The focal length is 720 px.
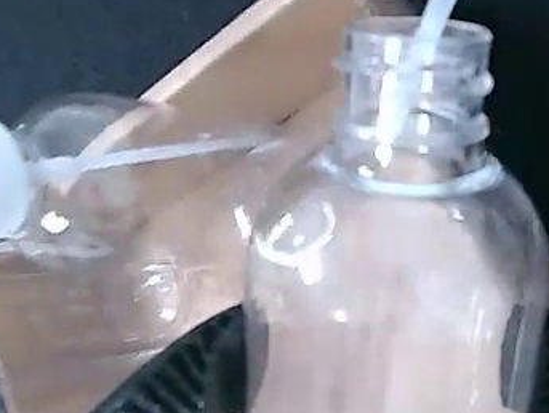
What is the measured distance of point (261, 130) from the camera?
9.25 inches

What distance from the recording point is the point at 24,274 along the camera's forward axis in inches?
9.65

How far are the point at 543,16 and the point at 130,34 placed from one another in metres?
0.154

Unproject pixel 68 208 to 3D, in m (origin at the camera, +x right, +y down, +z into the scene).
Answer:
(-0.046, 0.001, 0.167)

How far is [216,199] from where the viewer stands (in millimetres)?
245

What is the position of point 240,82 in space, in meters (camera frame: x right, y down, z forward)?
(-0.009, -0.035, 0.209)

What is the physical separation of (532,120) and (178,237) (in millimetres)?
123

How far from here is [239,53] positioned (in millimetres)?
197

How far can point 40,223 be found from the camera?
16.1 centimetres

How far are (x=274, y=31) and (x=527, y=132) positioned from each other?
0.074m

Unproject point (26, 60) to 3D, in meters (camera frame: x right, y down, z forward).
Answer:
(-0.101, -0.060, 0.309)

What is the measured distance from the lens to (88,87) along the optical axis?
290 mm

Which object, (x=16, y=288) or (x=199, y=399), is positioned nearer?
(x=199, y=399)

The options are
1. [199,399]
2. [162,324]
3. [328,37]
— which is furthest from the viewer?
[162,324]

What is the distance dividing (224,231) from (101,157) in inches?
3.07

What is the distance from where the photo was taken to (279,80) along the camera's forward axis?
21.3 cm

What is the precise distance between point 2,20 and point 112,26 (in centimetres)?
6.3

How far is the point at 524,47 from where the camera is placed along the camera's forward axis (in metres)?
0.197

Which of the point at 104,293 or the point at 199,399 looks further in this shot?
the point at 104,293

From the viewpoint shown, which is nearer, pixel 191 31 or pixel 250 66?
pixel 250 66

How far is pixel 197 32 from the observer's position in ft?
0.863

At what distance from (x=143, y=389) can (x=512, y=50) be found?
0.142 meters

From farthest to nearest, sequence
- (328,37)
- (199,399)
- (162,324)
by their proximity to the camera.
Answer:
(162,324), (328,37), (199,399)
